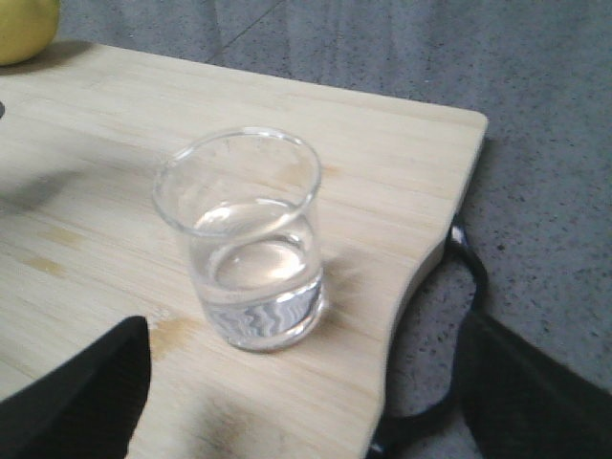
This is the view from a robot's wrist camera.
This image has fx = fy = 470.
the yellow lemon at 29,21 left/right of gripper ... Left
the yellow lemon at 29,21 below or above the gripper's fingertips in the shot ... Above
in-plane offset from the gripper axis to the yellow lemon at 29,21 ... 7.2 inches to the left; 3.3 inches up
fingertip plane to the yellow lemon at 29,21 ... 9.6 inches
